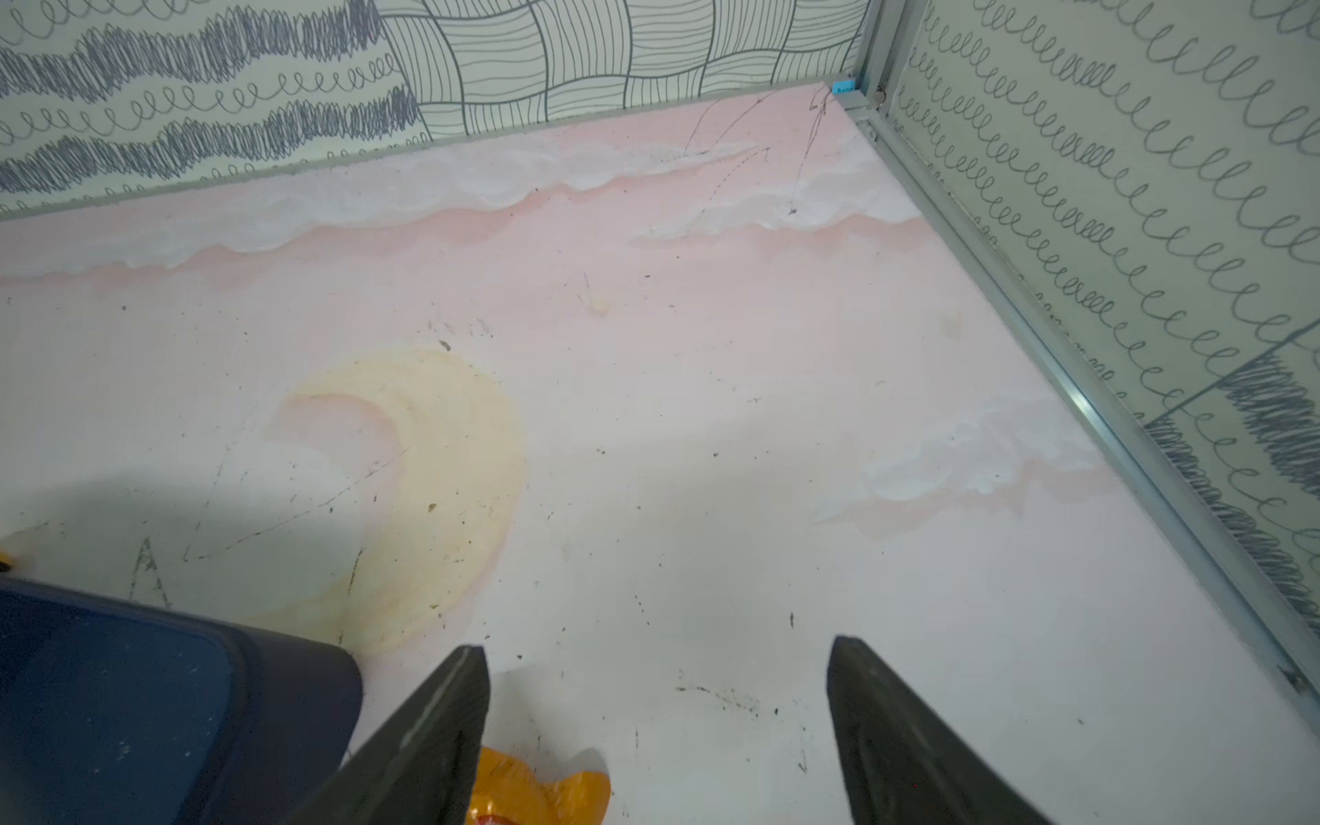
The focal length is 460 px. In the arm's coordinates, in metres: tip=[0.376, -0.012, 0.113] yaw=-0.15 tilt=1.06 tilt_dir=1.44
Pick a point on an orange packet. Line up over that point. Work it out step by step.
Orange packet: at (544, 793)
Where the gripper would land: (662, 703)
Offset right in the image ≈ -0.041 m
Offset up in the image ≈ -0.024 m
Image right, in the arm's axes = (cos(yaw), sin(yaw)) = (cos(-0.15), sin(-0.15)) = (0.989, -0.149)
Image up, in the arm's axes = (-sin(yaw), cos(yaw)) = (0.149, 0.989)
Move = offset right · image right + offset up · image up = -0.041 · (0.989, -0.149) + (-0.024) · (0.149, 0.989) = (-0.044, -0.018) m
Target = tip + move = (0.376, -0.012) + (-0.044, -0.018) = (0.332, -0.030) m
Distance to move = √((-0.044)² + (-0.018)²) = 0.048 m
Lined up to begin with (within 0.02 m)? 0.048 ≥ 0.02, so no
